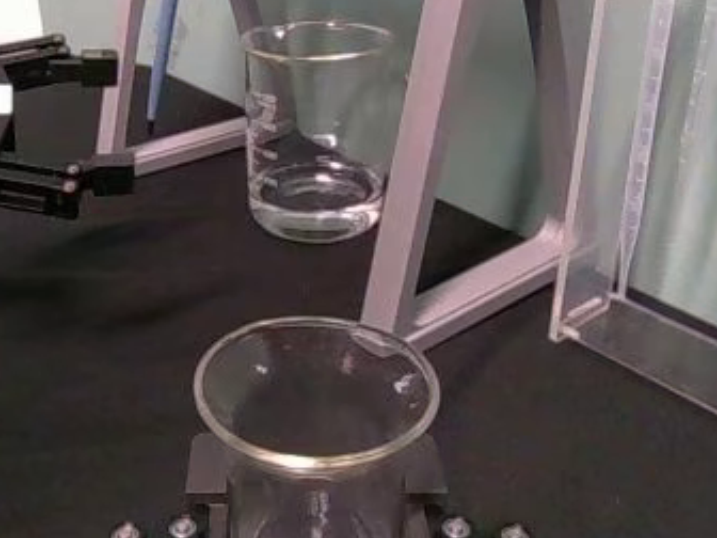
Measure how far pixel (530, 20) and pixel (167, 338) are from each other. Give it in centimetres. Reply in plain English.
Close to 23.5 centimeters.

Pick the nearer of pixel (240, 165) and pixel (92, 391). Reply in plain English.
Looks like pixel (92, 391).

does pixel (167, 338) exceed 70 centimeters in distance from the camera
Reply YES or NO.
NO

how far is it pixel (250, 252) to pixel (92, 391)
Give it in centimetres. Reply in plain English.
14.4 centimeters

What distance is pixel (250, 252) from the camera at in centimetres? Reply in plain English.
49.4 centimeters from the camera.

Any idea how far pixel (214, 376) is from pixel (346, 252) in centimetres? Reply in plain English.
34.3 centimeters

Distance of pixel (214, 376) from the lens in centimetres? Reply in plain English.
Around 15.6 centimeters.

